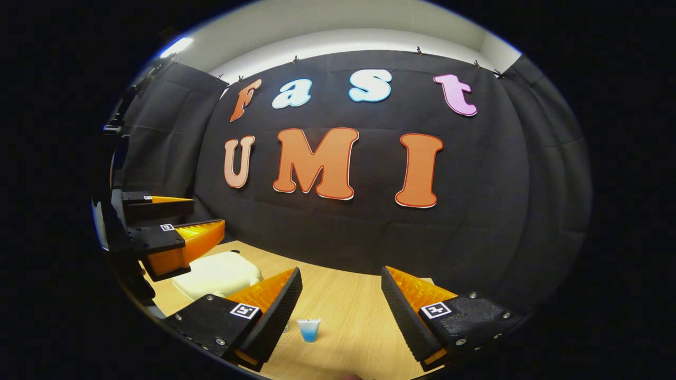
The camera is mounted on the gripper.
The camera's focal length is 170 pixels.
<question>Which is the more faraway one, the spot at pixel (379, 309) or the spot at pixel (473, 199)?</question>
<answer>spot at pixel (473, 199)</answer>
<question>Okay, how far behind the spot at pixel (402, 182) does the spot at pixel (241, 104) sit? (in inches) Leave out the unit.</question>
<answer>10.5</answer>
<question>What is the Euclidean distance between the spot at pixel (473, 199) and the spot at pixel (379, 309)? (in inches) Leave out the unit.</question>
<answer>22.3</answer>
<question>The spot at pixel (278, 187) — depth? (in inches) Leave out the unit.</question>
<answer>28.0</answer>
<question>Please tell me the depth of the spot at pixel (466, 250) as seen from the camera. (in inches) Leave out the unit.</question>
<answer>21.1</answer>
